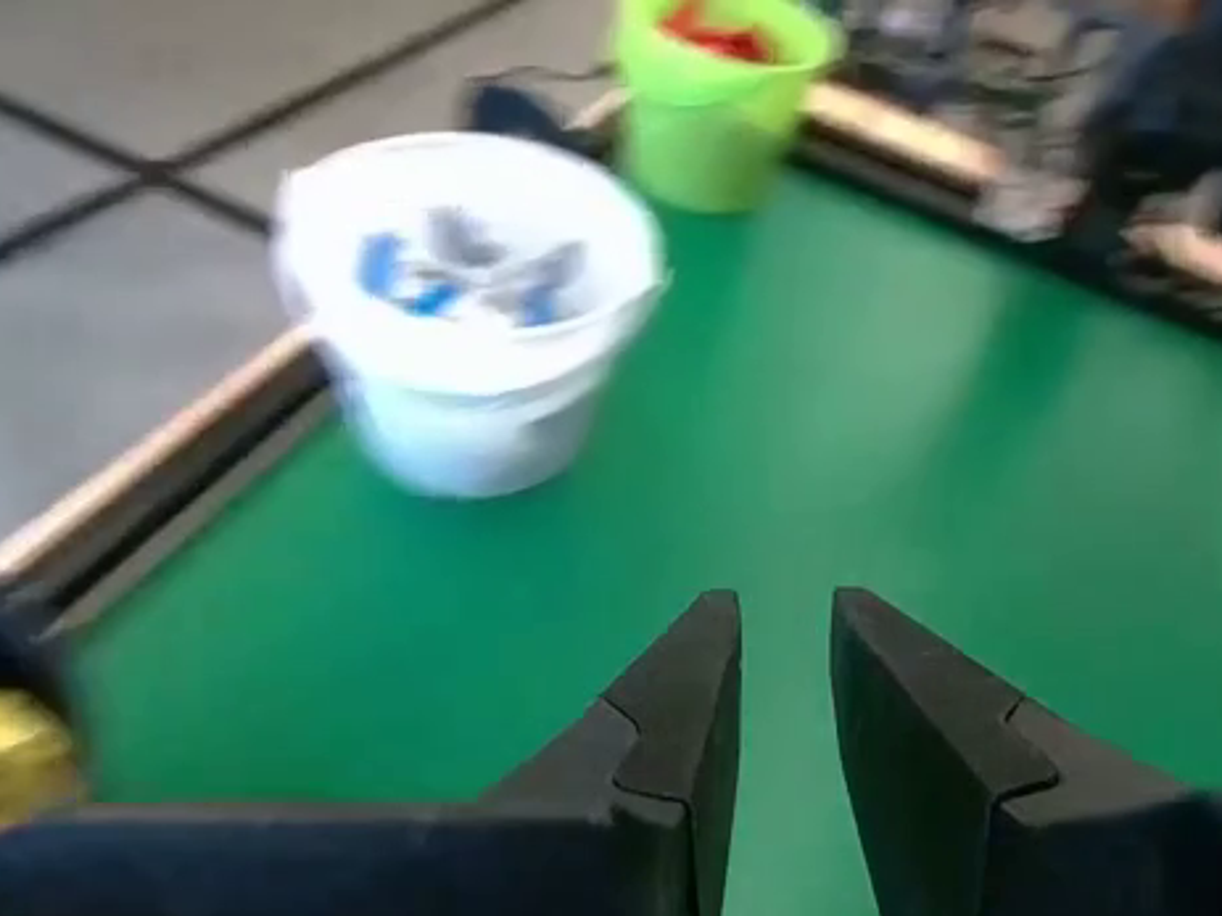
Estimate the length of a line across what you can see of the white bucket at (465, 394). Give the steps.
Real span ≈ 17.1 cm
Edges: (467, 133), (467, 494)
Span in pixels = 494 - 133 = 361 px
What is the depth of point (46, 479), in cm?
132.7
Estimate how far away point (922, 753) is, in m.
0.072
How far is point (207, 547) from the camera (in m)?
0.365
